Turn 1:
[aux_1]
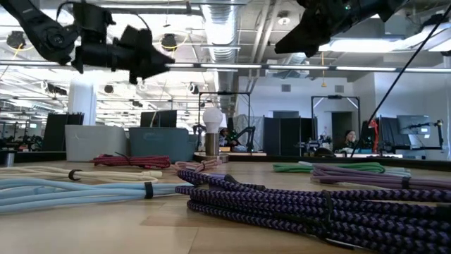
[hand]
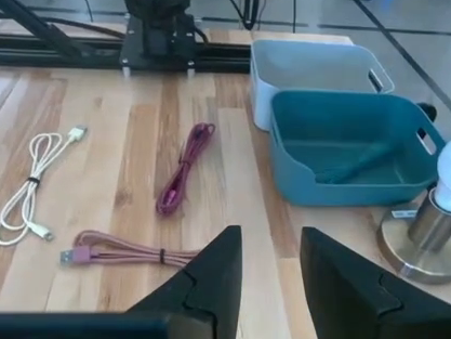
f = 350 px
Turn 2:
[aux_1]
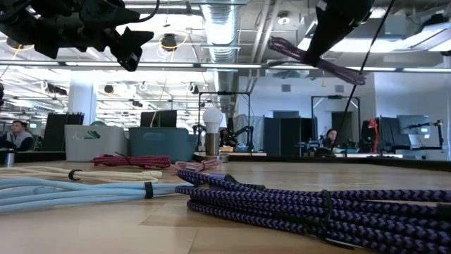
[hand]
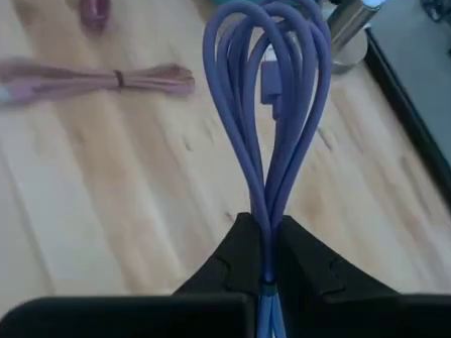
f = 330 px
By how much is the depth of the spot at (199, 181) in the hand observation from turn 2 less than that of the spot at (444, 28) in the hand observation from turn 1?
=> 2.88 m
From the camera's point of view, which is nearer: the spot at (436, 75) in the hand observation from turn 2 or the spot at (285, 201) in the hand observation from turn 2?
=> the spot at (285, 201) in the hand observation from turn 2
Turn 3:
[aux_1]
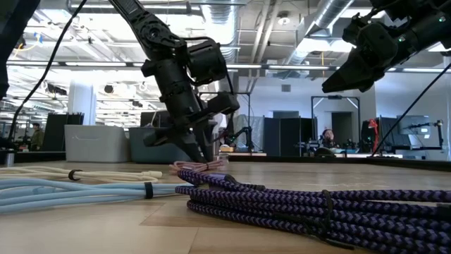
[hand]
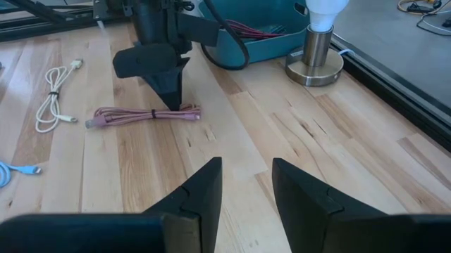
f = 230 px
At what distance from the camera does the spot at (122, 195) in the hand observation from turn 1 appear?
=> 0.41 m
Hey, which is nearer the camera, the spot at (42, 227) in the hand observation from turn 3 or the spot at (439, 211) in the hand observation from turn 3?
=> the spot at (42, 227) in the hand observation from turn 3
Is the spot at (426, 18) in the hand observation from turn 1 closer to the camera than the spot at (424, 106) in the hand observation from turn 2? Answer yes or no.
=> no
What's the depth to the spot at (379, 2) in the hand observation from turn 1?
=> 3.56 m
